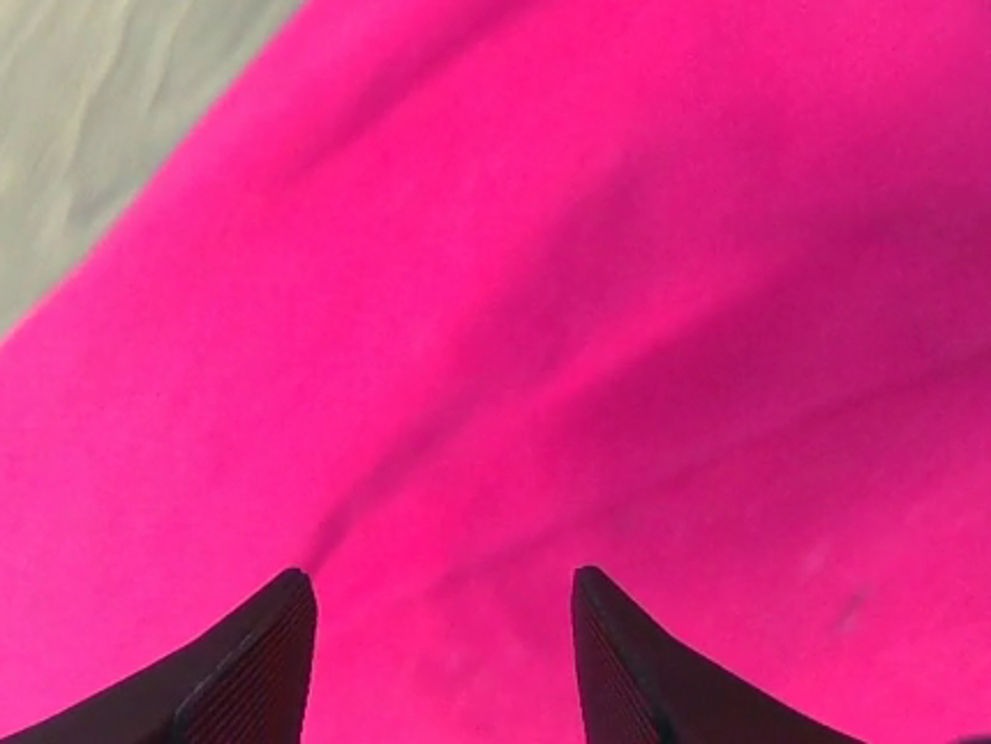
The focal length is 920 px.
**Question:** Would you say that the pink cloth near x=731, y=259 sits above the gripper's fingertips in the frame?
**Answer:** yes

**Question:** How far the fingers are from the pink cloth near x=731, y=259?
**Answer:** 0.087 m

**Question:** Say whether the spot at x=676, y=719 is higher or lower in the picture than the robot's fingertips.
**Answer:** lower

